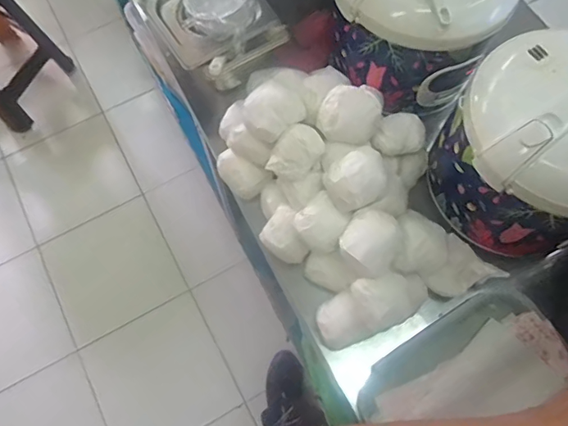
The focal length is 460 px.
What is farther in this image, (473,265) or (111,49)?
(111,49)

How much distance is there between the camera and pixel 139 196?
167.7 centimetres

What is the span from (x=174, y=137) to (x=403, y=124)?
1.481m

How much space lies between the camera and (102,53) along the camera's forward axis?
189.8 centimetres

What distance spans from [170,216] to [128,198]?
0.163 meters

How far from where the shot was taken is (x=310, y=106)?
2.162ft

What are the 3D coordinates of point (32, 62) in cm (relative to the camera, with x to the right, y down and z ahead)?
(-94.3, -56.4, 172.3)

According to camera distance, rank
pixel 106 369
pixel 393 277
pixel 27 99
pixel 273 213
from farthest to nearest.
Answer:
pixel 27 99, pixel 106 369, pixel 273 213, pixel 393 277

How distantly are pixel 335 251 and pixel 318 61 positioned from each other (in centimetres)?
36.3

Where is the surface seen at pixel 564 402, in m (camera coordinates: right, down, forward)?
(0.231, 0.157, 0.383)

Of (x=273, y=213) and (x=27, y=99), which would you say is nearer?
(x=273, y=213)

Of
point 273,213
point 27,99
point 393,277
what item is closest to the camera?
point 393,277

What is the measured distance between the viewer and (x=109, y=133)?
1.750 m

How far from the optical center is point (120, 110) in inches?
72.97

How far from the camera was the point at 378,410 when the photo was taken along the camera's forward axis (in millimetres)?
621

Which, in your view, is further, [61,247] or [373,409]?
[61,247]

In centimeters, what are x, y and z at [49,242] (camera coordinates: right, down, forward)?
(-82.2, 10.2, 161.3)

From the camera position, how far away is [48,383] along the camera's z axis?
1.470m

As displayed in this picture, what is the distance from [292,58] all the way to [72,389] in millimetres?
1254

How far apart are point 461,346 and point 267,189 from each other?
0.358 meters

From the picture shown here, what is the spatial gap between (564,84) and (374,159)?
0.242 metres

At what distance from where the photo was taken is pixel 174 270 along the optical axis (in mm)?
1596

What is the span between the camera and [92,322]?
5.042ft
